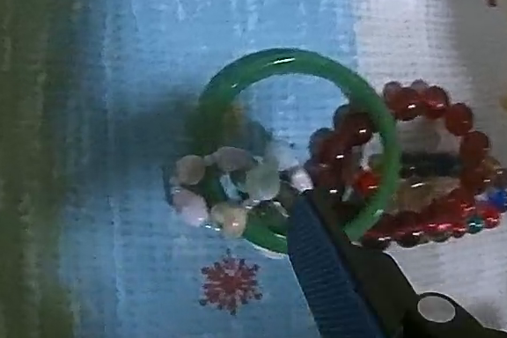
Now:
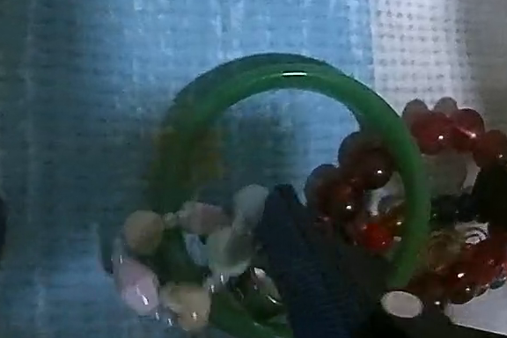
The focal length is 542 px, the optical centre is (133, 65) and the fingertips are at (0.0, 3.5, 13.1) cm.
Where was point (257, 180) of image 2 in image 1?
[272, 138]
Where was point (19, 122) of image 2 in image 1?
[102, 95]
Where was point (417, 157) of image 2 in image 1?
[393, 123]
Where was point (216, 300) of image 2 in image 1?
[250, 215]
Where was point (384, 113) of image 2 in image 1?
[367, 92]
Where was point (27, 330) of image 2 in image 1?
[106, 240]
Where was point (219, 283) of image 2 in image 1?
[253, 204]
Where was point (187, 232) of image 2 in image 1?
[221, 172]
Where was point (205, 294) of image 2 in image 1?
[243, 210]
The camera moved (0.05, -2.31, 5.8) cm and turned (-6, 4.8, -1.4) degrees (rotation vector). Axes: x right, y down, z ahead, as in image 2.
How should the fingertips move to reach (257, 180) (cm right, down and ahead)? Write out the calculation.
Same point in image 1: (272, 138)
Lens distortion: small
Without the rotation = (272, 138) rotated by (6, -4.8, 1.4) degrees = (222, 83)
Disparity in y = 83 - 180 = -97 px
Pixels from centre = 83 - 65 = 18 px
Depth = (focal length × move down - pixels from centre × move ahead) / disparity = (542 × (-2.31) - 18 × 5.8) / (-97) = (-1252.02 - 104.4) / (-97) = -1356.42 / (-97) = 14.0 cm
Right of the camera ≈ 3.3 cm
Down from the camera ≈ 3.1 cm
Offset = (right, down, depth) - fingertips = (3.3, 3.1, 14.0) - (0.0, 3.5, 13.1) = (3.3, -0.4, 0.9) cm
Is that point where the fingertips would close? maybe
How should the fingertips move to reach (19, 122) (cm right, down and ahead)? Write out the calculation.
Same point in image 1: (102, 95)
Lens distortion: small
Without the rotation = (102, 95) rotated by (6, -4.8, 1.4) degrees = (56, 37)
Disparity in y = 37 - 122 = -85 px
Pixels from centre = 37 - 65 = -28 px
Depth = (focal length × move down - pixels from centre × move ahead) / disparity = (542 × (-2.31) - (-28) × 5.8) / (-85) = (-1252.02 - (-162.4)) / (-85) = -1089.62 / (-85) = 12.8 cm
Right of the camera = (x - centre x) × depth / focal length = (19 - 133) × 12.8 / 542 = -2.7 cm
Down from the camera = (y - centre y) × depth / focal length = (122 - 65) × 12.8 / 542 = 1.3 cm
Offset = (right, down, depth) - fingertips = (-2.7, 1.3, 12.8) - (0.0, 3.5, 13.1) = (-2.7, -2.2, -0.3) cm
Is that point where the fingertips would close? no
